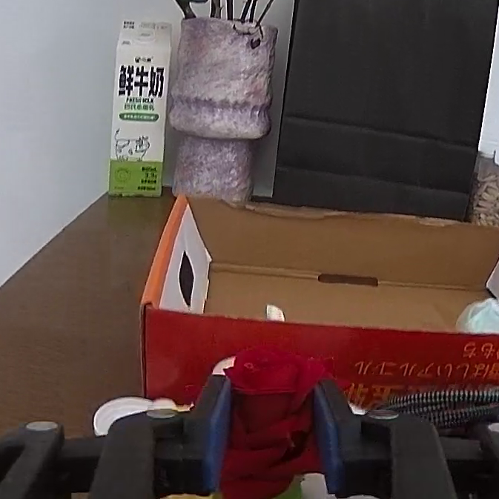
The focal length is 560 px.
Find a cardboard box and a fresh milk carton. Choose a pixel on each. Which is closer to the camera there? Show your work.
Cardboard box: at (371, 291), depth ≈ 52.9 cm
Fresh milk carton: at (144, 43), depth ≈ 67.4 cm
Comparison: 52.9 < 67.4
Answer: cardboard box
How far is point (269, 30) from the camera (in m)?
0.661
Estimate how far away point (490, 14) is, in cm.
61.4
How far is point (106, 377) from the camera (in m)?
0.348
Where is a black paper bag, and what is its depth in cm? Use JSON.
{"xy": [388, 60], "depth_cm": 65.8}
